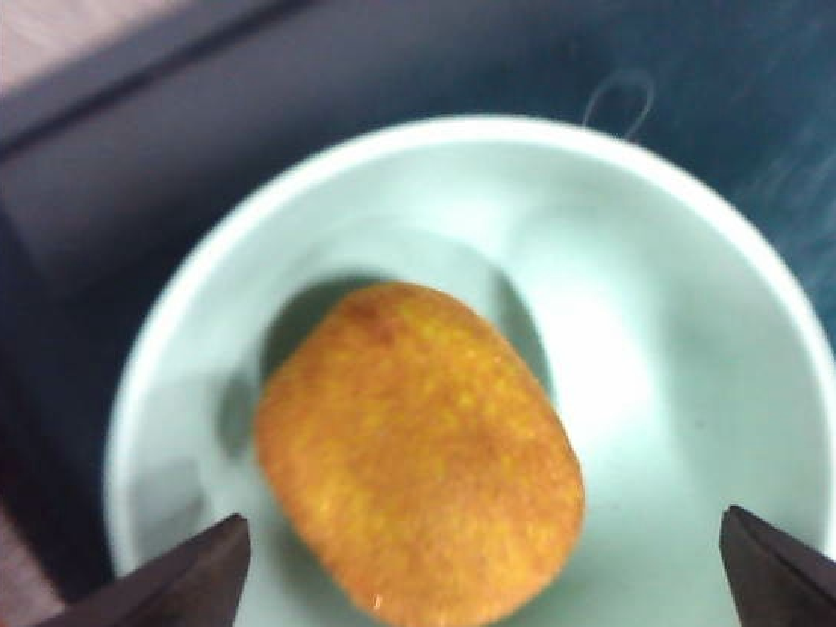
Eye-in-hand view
(1) Width across the orange-brown fruit, please. Answer in centimetres.
Solution: 5.5 cm
(2) Which one is deeper in the image, the mint-teal bowl or the orange-brown fruit?
Solution: the mint-teal bowl
